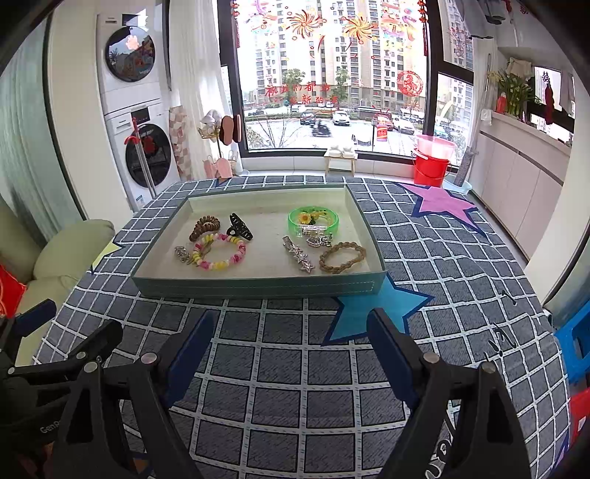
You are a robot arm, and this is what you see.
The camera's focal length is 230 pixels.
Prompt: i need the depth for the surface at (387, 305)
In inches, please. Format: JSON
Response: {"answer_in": 9}

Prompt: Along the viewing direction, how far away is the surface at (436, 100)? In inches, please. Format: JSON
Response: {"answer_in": 53}

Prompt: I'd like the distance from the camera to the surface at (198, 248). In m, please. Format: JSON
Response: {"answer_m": 0.29}

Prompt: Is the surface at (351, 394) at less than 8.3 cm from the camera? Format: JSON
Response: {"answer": false}

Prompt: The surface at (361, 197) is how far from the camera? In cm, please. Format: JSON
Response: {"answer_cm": 40}

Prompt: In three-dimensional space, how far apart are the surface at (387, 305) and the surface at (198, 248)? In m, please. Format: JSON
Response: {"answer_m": 0.24}

